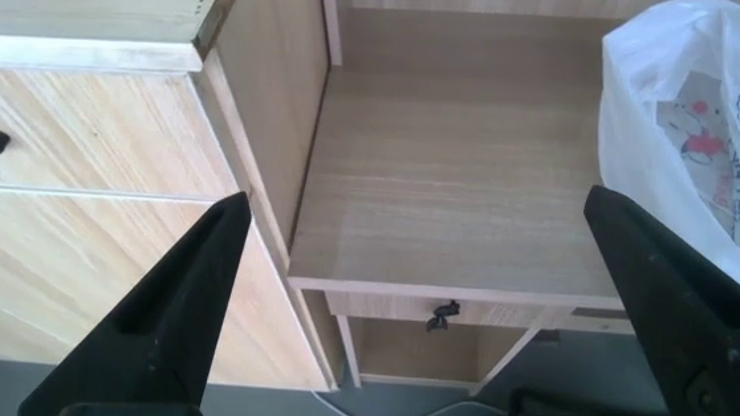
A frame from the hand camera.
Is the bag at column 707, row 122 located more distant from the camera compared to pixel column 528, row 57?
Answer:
No
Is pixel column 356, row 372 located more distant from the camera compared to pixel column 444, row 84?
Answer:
Yes
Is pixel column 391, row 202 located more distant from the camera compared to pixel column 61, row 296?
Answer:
No
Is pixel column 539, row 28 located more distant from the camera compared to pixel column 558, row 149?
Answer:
Yes
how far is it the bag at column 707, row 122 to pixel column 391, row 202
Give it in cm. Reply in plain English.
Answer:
40.1 cm or so.
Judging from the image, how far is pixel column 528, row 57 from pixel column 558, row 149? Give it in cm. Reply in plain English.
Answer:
Around 16.6 cm, point to point.
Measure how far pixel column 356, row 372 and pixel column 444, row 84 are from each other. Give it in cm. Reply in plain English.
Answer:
Roughly 58.1 cm in a straight line.
